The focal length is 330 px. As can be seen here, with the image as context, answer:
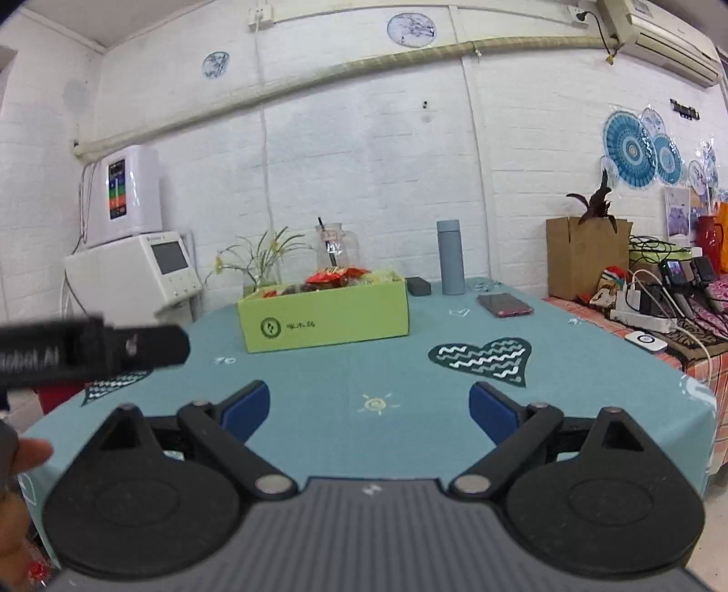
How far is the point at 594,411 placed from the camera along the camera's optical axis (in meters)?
0.27

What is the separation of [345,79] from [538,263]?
2.922 feet

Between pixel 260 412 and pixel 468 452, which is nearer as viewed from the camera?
pixel 260 412

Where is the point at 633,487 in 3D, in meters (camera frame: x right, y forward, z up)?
(0.050, 0.044, -0.036)

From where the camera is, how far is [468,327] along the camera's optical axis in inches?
22.59

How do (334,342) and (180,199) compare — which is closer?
(334,342)

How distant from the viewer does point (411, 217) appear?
1030 mm

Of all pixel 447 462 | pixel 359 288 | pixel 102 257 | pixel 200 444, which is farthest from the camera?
pixel 102 257

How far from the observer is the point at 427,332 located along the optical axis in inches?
22.41

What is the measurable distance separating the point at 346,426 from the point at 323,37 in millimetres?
1189

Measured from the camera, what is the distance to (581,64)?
0.89 meters

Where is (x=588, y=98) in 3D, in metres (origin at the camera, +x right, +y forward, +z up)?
(0.806, 0.921, 0.774)

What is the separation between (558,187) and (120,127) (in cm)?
167.2

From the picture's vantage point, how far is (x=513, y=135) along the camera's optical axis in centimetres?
96.7

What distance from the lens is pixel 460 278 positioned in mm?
841

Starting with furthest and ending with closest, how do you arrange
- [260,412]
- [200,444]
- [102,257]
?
[102,257] > [260,412] > [200,444]

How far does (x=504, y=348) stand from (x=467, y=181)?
0.72 metres

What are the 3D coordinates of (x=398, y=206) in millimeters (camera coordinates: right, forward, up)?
(71, 1023, 296)

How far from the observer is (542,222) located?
102.7 cm

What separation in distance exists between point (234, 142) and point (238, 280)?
0.47m

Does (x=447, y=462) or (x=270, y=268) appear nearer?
(x=447, y=462)

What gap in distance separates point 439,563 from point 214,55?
4.608 feet

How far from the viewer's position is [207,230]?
102.9 cm
